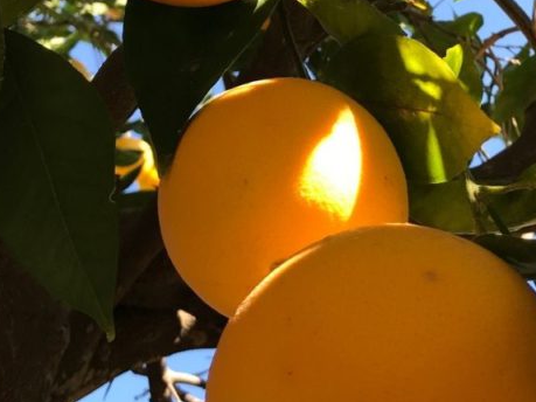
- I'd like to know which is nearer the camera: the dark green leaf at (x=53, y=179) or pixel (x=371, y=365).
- Pixel (x=371, y=365) sits closer.
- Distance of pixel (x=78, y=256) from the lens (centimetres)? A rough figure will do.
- 46 centimetres from the camera.
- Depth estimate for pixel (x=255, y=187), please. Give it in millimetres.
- About 450 millimetres.
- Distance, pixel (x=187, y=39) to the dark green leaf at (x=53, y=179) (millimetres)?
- About 63 millimetres.
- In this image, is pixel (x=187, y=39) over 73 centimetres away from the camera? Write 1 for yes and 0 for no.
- 0
